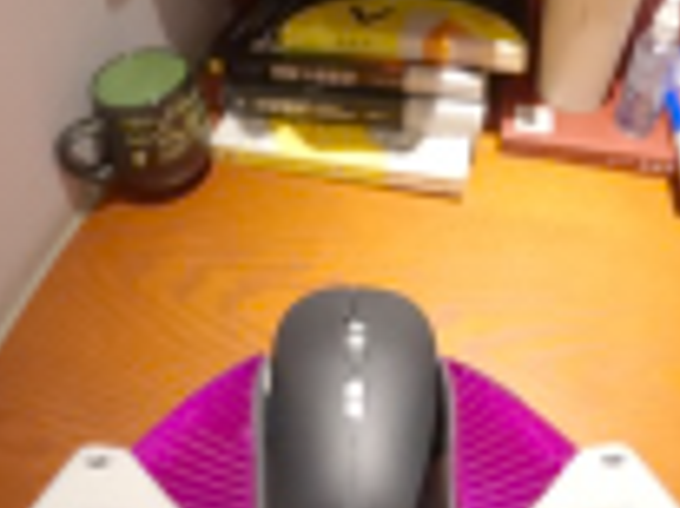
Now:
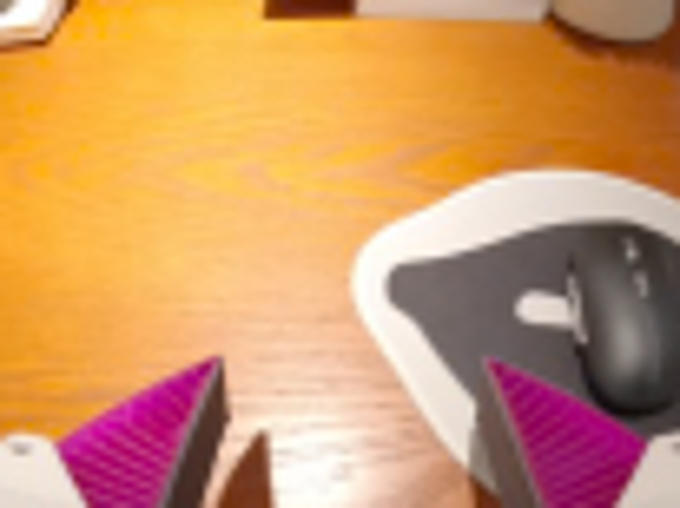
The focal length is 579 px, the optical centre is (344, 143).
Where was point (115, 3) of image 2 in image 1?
[517, 162]
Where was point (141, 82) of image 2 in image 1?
[588, 269]
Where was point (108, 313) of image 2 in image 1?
hidden
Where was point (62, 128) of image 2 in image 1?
[517, 309]
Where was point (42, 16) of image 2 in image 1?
[463, 168]
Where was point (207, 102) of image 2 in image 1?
[656, 301]
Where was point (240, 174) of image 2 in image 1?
out of view
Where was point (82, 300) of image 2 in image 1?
hidden
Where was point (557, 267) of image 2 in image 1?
out of view
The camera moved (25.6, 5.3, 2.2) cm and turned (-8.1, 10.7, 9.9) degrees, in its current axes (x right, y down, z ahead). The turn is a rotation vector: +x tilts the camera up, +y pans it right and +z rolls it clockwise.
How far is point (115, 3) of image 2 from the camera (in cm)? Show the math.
Match in image 1: (517, 162)
Lens distortion: too large to triangulate
Depth ≈ 47.3 cm
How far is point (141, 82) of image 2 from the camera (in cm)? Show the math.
Match in image 1: (588, 269)
Lens distortion: too large to triangulate
Depth ≈ 40.0 cm
